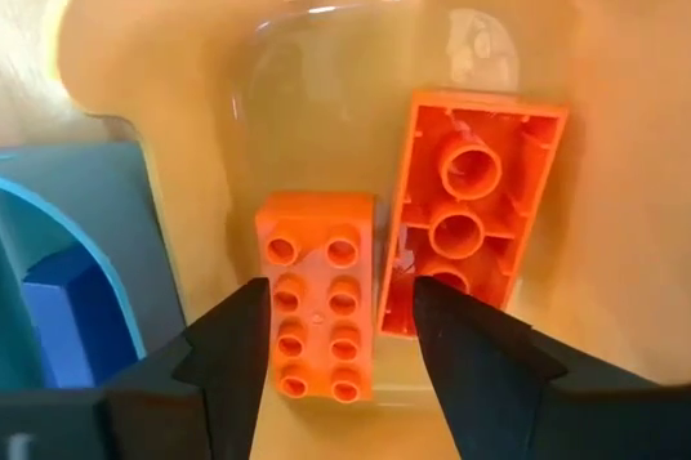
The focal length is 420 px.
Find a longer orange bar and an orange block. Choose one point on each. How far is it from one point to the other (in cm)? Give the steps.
Longer orange bar: at (472, 208), depth ~ 10.3 cm
Orange block: at (319, 293), depth ~ 11.3 cm
Difference across the image ~ 4.4 cm
Depth difference = 11.3 - 10.3 = 1.0 cm
Straight-line distance = sqrt(difference across the image**2 + depth difference**2) = sqrt(4.4**2 + 1.0**2) = 4.5 cm
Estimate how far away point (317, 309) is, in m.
0.115
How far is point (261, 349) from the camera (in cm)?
8.7
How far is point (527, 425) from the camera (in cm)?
6.1
